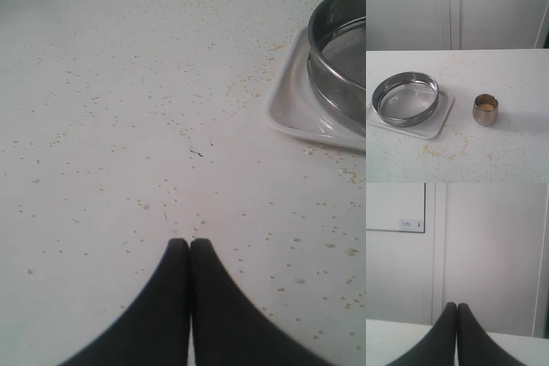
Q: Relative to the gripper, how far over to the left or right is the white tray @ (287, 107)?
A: right by 95 mm
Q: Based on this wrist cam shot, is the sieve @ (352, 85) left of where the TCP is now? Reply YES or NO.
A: NO
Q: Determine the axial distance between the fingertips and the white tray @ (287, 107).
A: 245 mm
